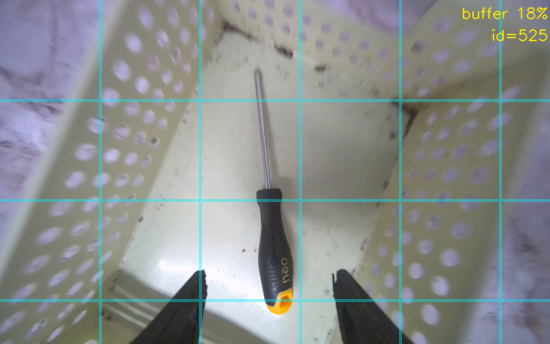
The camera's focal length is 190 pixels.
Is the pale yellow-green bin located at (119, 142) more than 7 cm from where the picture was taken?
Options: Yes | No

Yes

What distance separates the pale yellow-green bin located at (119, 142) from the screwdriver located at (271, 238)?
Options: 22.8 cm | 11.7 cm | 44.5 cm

11.7 cm

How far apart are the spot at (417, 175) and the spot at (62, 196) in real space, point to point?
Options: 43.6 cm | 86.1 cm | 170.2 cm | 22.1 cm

22.1 cm

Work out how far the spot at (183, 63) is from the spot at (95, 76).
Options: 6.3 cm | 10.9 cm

6.3 cm

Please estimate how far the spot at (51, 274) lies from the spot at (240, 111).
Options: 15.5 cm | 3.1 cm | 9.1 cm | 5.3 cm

15.5 cm

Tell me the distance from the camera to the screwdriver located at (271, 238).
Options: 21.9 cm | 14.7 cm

14.7 cm

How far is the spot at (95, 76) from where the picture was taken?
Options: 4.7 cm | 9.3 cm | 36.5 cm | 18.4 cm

9.3 cm

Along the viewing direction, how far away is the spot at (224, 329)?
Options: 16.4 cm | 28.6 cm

16.4 cm

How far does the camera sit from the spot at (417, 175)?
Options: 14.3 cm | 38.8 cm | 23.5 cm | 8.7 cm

14.3 cm

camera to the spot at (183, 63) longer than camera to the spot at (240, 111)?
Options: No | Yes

No

